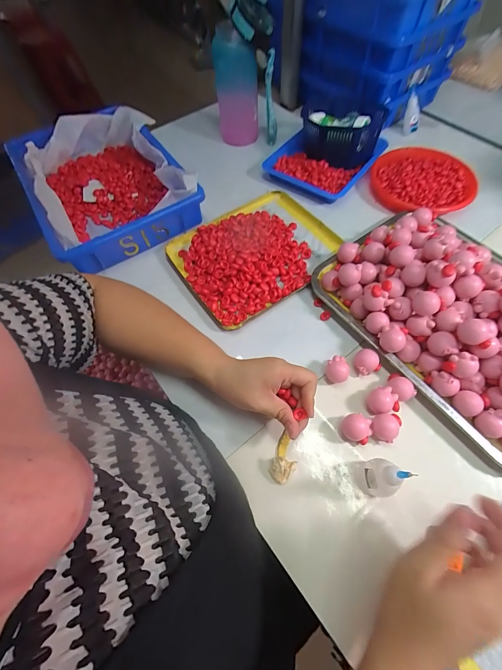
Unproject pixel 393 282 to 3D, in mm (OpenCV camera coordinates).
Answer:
(187, -69, 382)

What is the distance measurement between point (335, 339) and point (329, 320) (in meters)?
0.031

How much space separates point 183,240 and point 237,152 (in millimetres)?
297

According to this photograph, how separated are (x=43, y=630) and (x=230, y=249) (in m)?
0.430

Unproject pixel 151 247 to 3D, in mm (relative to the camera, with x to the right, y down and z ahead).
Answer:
(-170, -149, 504)

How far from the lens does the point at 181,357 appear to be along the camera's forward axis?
0.340 metres

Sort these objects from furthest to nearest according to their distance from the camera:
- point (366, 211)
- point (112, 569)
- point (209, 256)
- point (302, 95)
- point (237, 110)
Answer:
point (302, 95) > point (237, 110) > point (366, 211) > point (209, 256) > point (112, 569)

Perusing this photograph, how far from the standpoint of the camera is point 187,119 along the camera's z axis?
0.724 m

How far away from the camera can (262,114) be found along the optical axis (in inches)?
32.61

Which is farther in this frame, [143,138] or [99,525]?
[143,138]

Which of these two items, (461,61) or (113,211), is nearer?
(113,211)

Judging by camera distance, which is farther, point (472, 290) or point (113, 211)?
point (113, 211)

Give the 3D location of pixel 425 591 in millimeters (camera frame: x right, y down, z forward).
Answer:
(120, 176, 200)

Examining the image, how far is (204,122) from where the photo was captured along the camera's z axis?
713mm

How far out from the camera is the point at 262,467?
0.340 metres

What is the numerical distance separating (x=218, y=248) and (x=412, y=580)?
440 millimetres

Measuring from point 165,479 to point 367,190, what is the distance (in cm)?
58.2

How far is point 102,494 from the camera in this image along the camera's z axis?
0.208 meters

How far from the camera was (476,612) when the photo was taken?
18.2cm

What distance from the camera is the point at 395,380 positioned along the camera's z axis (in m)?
0.357

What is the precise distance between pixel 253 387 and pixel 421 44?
0.711m

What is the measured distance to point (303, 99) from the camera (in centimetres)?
76.8

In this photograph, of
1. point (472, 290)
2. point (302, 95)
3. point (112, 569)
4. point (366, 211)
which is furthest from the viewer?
point (302, 95)
